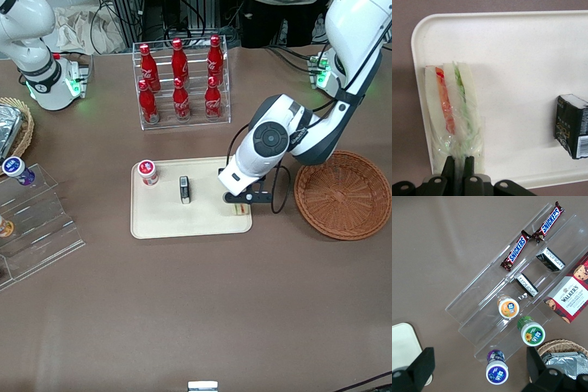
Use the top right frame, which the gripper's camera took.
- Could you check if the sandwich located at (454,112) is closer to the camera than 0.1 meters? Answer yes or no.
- no
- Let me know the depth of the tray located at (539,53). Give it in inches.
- Around 9.9 inches.
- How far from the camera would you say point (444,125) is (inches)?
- It's about 7.0 inches away.
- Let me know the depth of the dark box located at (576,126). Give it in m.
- Roughly 0.240 meters from the viewpoint.
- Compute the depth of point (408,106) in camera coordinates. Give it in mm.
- 245 millimeters or so.
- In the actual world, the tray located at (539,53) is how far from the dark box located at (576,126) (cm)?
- It's about 10.5 centimeters.
